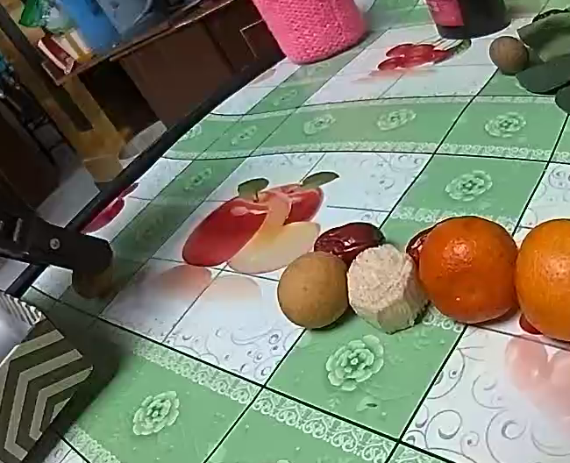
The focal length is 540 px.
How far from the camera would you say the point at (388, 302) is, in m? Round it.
~0.17 m

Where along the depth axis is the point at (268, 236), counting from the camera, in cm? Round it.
~26 cm

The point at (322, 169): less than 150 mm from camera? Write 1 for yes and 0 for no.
0

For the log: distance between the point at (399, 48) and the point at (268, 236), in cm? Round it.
~23 cm

